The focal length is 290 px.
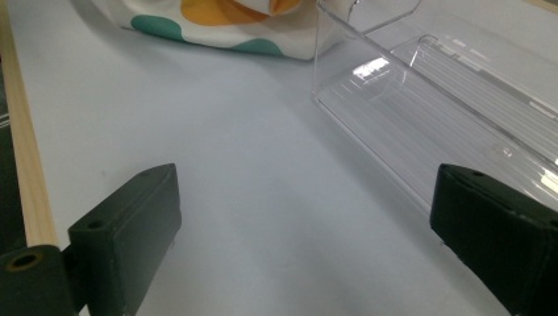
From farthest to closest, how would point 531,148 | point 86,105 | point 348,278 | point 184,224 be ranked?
1. point 86,105
2. point 531,148
3. point 184,224
4. point 348,278

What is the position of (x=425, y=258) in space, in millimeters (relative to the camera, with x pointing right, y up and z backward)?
(84, -57, -162)

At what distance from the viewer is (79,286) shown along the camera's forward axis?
0.057 m

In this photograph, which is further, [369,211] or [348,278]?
[369,211]

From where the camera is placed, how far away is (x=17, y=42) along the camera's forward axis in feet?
0.988

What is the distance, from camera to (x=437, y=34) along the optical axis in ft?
0.940

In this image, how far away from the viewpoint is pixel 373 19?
0.308 metres

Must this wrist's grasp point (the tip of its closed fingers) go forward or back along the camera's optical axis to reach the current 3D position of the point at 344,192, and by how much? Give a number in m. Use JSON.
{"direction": "forward", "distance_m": 0.075}

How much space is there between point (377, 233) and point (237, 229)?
8.4 cm

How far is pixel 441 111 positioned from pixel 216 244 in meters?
0.197

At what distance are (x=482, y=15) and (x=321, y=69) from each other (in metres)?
0.201

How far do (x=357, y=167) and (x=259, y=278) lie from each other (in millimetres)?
97

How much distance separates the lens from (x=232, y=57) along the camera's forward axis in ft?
0.901

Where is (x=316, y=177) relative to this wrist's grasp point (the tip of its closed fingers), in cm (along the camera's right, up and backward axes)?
(1.7, -0.7, -8.3)

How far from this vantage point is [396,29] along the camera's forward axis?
0.957ft

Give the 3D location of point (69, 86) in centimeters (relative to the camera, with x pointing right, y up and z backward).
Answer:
(-19.1, 6.5, -25.9)

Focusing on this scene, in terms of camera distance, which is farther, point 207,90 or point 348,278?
point 207,90

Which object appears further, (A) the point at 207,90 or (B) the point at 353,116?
(A) the point at 207,90

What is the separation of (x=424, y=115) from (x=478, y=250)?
171 mm

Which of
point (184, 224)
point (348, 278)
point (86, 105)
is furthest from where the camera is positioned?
point (86, 105)

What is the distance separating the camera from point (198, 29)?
28.4 cm

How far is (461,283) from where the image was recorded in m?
0.153

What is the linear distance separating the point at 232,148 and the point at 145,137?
7.0 cm

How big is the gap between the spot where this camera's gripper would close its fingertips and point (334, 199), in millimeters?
81

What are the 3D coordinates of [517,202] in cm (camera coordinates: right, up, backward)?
(5.8, -1.1, -6.9)

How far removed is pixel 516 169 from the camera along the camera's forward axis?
19.3 cm

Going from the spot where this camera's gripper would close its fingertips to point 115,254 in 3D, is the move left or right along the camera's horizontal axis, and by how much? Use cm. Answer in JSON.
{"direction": "left", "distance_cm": 4.2}
